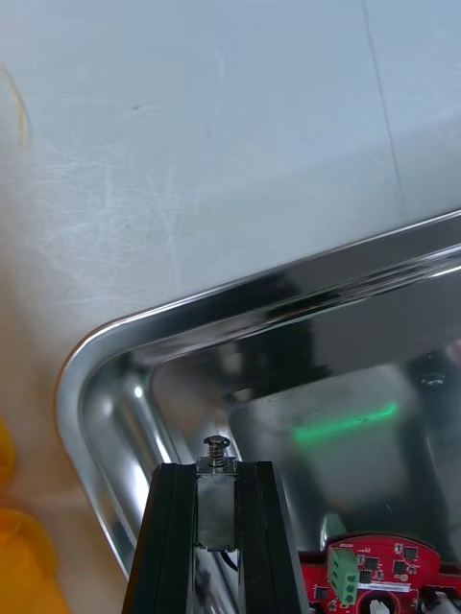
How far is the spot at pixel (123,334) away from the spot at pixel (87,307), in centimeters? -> about 3.9 centimeters
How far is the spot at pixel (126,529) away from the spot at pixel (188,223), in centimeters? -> about 12.8 centimeters
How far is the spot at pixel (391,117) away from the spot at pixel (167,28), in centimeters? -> about 9.0 centimeters
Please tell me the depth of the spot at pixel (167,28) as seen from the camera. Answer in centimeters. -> about 13.8 centimeters
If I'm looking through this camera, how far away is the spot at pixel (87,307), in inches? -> about 6.4 inches
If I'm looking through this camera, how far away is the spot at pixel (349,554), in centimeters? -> about 17.8 centimeters
